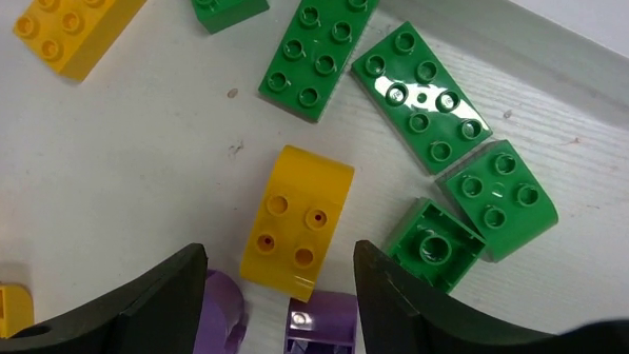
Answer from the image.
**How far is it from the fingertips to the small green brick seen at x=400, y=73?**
approx. 9.8 centimeters

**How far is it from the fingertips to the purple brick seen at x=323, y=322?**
approx. 5.5 centimeters

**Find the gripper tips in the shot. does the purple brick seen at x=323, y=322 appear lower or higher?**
lower

